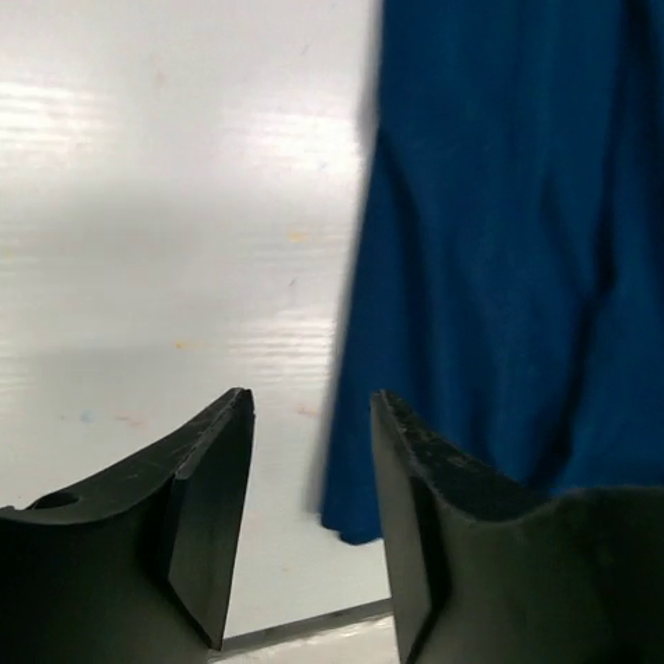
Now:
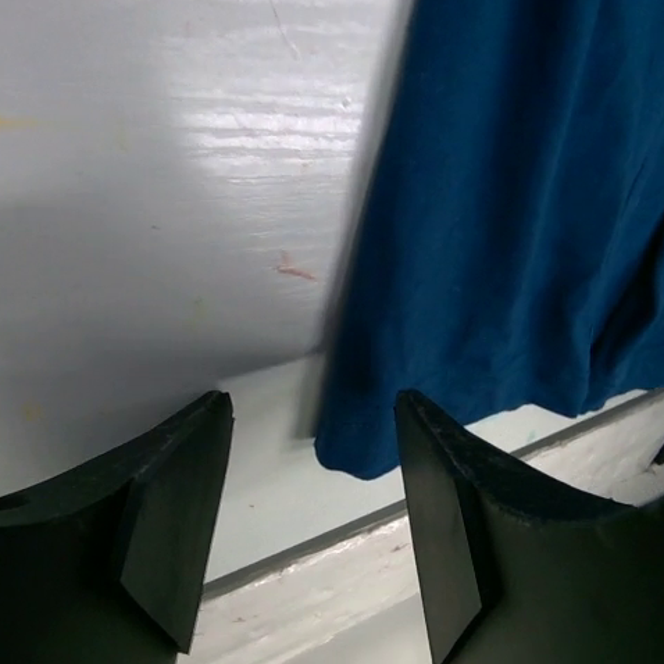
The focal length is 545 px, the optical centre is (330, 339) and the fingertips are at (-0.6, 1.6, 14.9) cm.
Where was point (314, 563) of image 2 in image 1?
[330, 640]
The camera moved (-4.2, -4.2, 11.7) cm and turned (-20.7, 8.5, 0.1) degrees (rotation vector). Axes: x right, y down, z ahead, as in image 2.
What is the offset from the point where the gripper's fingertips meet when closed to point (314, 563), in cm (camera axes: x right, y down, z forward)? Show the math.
Match in image 1: (330, 640)
Lens distortion: small
With the camera's turn undone = (330, 640) rotated by (20.7, -8.5, -0.1) degrees = (253, 419)
Parallax in y = 419 − 563 = -144 px
Pixels from centre = 419 − 339 = 80 px
Depth = (focal length × move down − pixels from centre × move ahead) / parallax = (545 × (-4.2) − 80 × 11.7) / (-144) = (-2289 − 936) / (-144) = -3225 / (-144) = 22.4 cm
Right of the camera = (x − centre x) × depth / focal length = (314 − 330) × 22.4 / 545 = -0.7 cm
Down from the camera = (y − centre y) × depth / focal length = (563 − 339) × 22.4 / 545 = 9.2 cm
From the fingertips = (right, down, depth) − fingertips = (-0.7, 9.2, 22.4) − (-0.6, 1.6, 14.9) = (-0.1, 7.6, 7.5) cm
Between the fingers? no
